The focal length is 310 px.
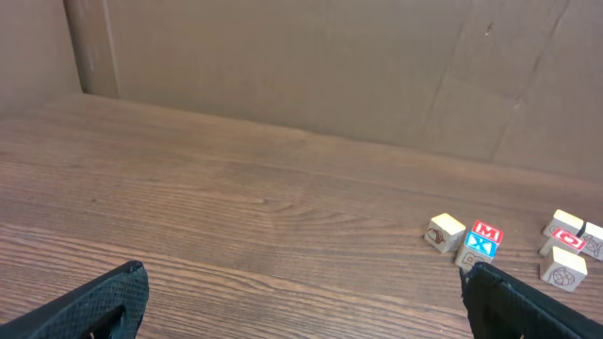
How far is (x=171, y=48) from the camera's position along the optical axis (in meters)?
0.601

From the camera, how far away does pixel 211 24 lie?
1.851 feet

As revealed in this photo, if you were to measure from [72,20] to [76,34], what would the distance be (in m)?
0.027

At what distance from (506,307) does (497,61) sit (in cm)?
57.3

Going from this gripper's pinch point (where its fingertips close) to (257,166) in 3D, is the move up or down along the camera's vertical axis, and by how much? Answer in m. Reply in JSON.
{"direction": "up", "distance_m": 0.040}

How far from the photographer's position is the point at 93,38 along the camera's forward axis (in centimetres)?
62.9

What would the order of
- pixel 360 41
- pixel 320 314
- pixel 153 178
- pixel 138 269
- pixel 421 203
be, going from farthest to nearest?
pixel 360 41 → pixel 421 203 → pixel 153 178 → pixel 320 314 → pixel 138 269

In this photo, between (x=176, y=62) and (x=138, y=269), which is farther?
(x=176, y=62)

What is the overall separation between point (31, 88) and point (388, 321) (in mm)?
718

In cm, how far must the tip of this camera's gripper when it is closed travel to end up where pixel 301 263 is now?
23.1

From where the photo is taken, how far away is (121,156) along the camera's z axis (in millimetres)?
447

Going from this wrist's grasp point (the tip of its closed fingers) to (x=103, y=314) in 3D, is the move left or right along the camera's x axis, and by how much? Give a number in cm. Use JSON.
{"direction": "left", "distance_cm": 4.8}

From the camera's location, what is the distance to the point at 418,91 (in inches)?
22.10

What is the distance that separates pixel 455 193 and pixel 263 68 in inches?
15.99

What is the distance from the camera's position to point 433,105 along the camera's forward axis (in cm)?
56.9

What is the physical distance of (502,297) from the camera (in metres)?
0.075

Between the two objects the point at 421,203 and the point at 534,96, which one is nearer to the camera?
the point at 421,203

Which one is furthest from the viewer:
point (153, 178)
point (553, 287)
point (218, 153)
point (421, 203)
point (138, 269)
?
point (218, 153)

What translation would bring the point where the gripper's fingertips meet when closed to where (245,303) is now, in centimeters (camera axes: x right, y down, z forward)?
(-4.9, 8.4, 17.4)

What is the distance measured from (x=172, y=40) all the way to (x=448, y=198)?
0.574m

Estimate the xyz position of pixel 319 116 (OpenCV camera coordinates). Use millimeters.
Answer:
(34, -108, 613)

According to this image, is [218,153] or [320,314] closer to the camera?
[320,314]

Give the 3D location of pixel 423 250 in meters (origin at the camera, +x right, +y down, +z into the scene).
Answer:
(0.142, 0.094, 0.358)

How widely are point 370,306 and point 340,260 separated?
59 millimetres

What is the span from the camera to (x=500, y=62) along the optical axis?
1.705ft

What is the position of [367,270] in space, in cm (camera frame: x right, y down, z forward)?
(6.8, 10.5, 32.0)

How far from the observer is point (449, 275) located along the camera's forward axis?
32.8 centimetres
